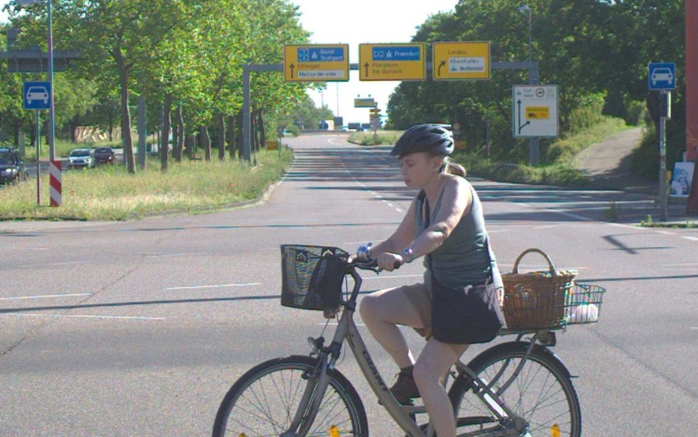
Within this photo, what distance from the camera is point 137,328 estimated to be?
1967cm

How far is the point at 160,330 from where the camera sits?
19517 mm

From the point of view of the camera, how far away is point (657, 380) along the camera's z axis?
15.8 metres

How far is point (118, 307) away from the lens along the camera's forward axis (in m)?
22.2

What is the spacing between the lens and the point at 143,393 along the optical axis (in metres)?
14.7
